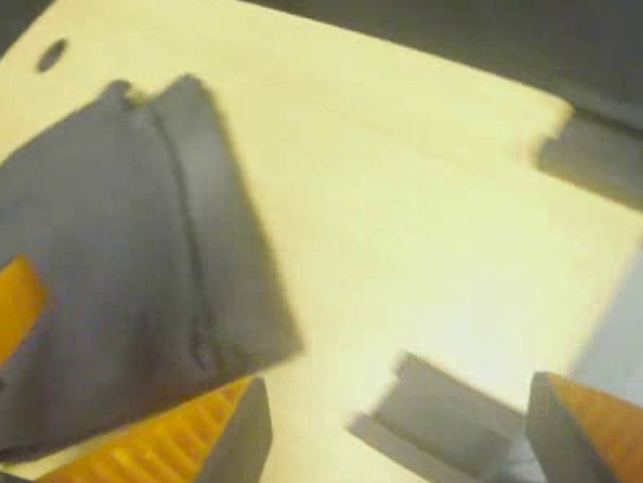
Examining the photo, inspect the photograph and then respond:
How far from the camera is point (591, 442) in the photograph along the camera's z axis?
9.8 cm

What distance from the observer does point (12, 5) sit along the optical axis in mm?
682

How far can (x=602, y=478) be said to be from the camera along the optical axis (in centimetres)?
8.4

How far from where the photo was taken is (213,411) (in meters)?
0.132

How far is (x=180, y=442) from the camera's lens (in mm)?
113

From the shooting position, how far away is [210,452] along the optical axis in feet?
0.361
